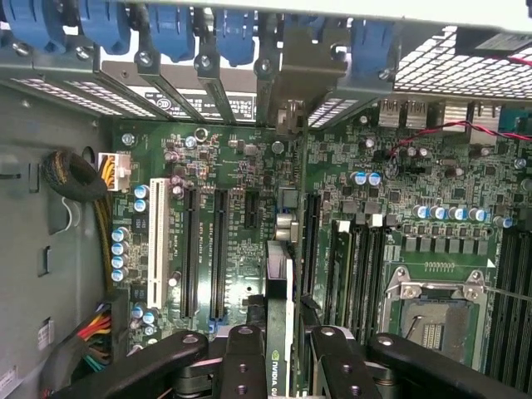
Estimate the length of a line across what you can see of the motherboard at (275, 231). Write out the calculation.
True span ≈ 27.3 cm
Edges: (113, 221), (500, 247)
Span in pixels = sqrt((500 - 113)^2 + (247 - 221)^2) = 388 px
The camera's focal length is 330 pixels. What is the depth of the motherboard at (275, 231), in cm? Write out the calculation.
Depth = focal length * true span / span in pixels = 330 * 27.3 / 388 = 23.2 cm
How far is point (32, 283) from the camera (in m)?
0.16
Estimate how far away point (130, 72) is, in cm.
11.9
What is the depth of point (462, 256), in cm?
23.2
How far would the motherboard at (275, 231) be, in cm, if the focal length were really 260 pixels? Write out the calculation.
Depth = focal length * true span / span in pixels = 260 * 27.3 / 388 = 18.3 cm
